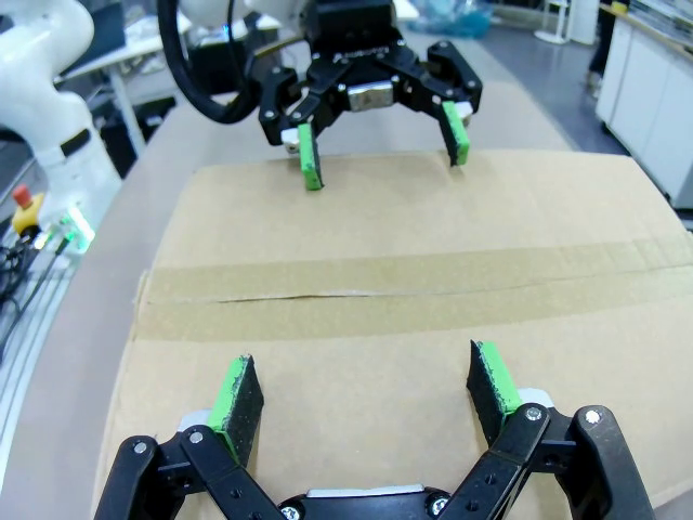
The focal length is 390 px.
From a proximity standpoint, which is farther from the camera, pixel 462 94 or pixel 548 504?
pixel 462 94

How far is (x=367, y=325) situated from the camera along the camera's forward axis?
0.568 feet

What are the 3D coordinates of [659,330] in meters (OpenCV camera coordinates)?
(0.153, 0.030, 0.147)

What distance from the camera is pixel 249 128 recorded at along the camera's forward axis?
51.4 centimetres

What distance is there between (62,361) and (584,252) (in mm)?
409

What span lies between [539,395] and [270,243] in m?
0.155

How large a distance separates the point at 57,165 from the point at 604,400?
66.6cm

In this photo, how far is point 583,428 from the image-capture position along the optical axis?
81 millimetres

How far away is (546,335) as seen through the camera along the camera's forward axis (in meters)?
0.162

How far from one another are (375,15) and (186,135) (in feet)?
1.251

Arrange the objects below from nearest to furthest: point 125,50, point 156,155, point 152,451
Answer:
1. point 152,451
2. point 156,155
3. point 125,50

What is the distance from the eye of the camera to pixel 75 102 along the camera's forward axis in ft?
1.444

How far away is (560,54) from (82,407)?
13.843ft

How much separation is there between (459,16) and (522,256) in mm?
3633

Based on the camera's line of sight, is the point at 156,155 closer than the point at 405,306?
No

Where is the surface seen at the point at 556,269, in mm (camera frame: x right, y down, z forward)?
(111, 0, 189)

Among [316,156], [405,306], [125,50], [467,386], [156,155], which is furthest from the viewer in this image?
[125,50]

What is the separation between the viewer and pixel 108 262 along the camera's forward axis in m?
0.356

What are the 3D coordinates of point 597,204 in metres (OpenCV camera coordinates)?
(0.164, -0.042, 0.219)

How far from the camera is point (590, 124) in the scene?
210.9 cm

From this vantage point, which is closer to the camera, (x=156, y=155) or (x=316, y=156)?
(x=316, y=156)

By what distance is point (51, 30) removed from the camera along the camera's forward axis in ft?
1.134

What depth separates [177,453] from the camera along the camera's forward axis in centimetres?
9.0
